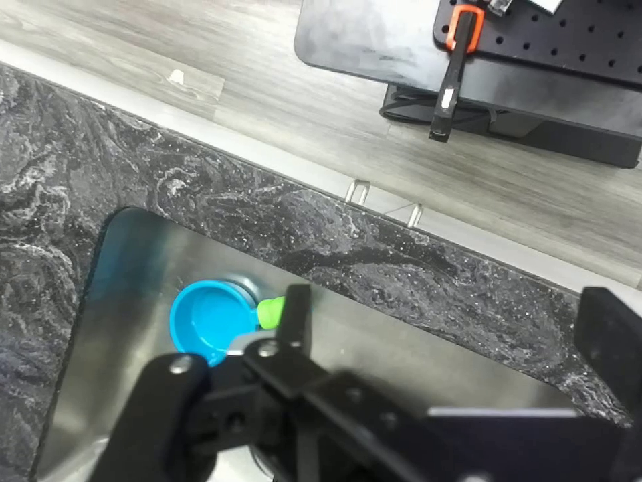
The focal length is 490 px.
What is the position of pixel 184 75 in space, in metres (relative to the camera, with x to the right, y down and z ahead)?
(-0.372, -0.454, 1.381)

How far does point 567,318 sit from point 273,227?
293 mm

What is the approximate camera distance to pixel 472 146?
1.21 m

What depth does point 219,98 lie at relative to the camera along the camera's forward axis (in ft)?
4.49

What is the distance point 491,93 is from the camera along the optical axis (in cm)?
45.9

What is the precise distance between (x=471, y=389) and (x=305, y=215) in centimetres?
31.6

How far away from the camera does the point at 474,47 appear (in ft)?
1.46

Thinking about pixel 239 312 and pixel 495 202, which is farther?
pixel 495 202

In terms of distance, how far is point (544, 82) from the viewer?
1.464 ft

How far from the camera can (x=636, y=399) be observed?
0.403 feet

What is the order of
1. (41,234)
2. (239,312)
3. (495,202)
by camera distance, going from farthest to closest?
(495,202), (239,312), (41,234)

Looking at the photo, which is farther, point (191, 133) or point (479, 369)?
point (479, 369)

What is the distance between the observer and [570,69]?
434 mm

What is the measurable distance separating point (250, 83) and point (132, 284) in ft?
2.72

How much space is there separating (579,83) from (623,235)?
0.88 m

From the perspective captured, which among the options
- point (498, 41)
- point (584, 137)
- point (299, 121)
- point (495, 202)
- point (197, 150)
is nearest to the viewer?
point (498, 41)

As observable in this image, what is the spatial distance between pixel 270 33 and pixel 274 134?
0.855ft

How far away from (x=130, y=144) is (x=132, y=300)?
24.7 centimetres

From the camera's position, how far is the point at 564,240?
3.901ft

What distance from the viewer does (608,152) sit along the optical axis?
1108mm

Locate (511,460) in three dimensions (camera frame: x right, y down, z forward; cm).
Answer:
(3.2, 3.7, 8.1)

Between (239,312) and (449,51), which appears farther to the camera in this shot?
(239,312)

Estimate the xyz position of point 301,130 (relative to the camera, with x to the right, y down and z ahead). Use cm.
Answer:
(-5.1, -29.6, 132.2)
